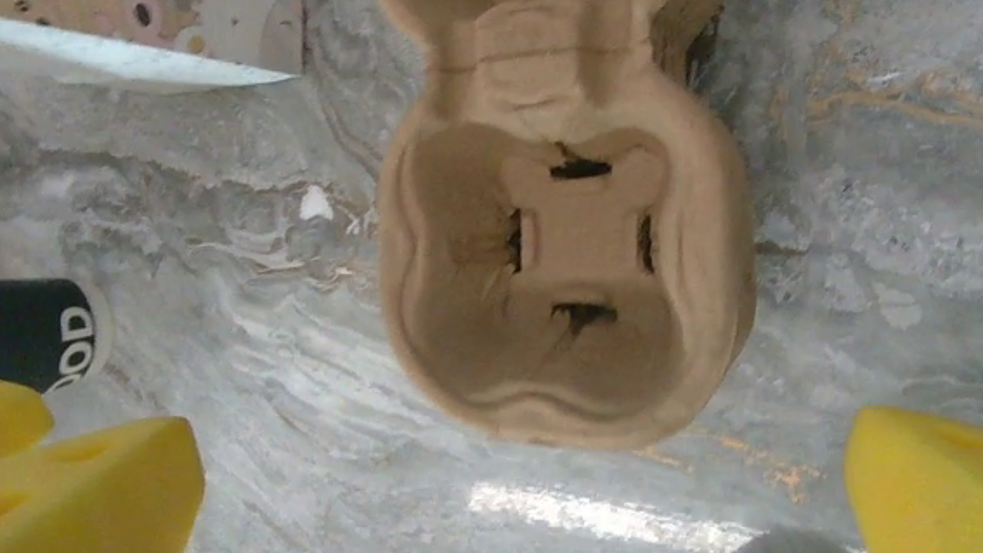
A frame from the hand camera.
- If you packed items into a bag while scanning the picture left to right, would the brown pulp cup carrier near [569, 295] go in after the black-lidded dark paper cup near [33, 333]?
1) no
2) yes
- 2
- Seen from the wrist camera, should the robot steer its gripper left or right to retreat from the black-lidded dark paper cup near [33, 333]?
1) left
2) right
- 2
